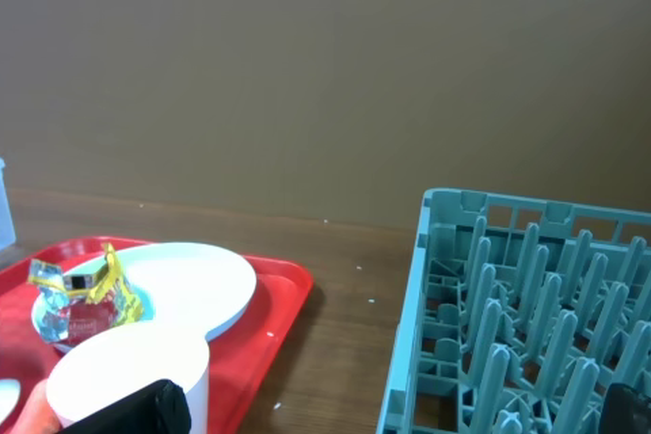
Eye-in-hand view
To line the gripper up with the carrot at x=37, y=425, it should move 0.228 m left and 0.152 m down.
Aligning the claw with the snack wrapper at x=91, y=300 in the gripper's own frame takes 0.235 m left and 0.111 m down.
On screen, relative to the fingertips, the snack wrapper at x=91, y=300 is higher.
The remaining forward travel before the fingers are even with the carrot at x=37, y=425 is 0.133 m.
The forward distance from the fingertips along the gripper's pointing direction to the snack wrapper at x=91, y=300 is 0.218 m.
